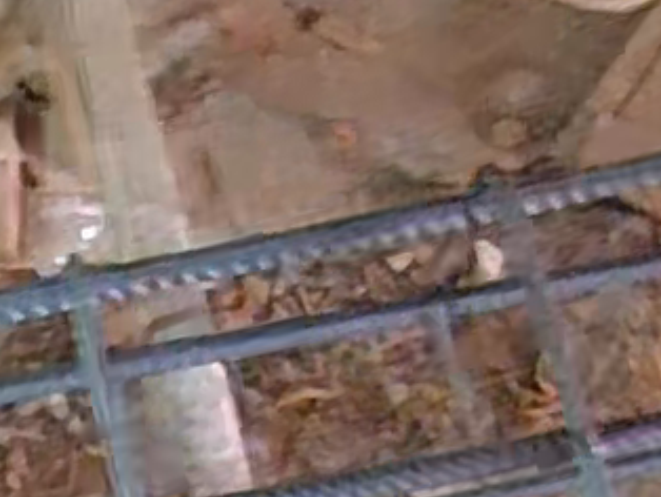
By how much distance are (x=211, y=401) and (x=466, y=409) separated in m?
0.860

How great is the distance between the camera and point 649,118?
158.4cm

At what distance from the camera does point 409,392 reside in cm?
142.8

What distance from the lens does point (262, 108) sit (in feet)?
5.065

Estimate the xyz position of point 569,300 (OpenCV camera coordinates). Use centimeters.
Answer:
(25.7, 5.6, 141.4)

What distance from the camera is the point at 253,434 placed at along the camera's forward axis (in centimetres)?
140.7

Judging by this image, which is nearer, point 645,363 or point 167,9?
point 645,363

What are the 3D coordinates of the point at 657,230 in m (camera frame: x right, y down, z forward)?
(0.367, -0.020, 1.480)

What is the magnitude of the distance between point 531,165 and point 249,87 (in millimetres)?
345

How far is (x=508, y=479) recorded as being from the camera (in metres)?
1.415

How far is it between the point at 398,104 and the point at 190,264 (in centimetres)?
109.8

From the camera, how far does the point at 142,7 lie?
1602 mm

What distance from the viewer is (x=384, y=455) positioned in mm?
1428

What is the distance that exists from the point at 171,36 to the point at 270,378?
0.451 m

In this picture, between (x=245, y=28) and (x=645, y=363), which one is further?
(x=245, y=28)

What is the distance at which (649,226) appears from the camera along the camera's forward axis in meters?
1.462

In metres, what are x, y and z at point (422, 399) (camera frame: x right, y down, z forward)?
(0.100, 0.164, 1.427)

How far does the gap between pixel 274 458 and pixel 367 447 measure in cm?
10.2

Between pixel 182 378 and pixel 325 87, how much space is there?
98.5 cm

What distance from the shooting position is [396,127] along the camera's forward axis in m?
1.525
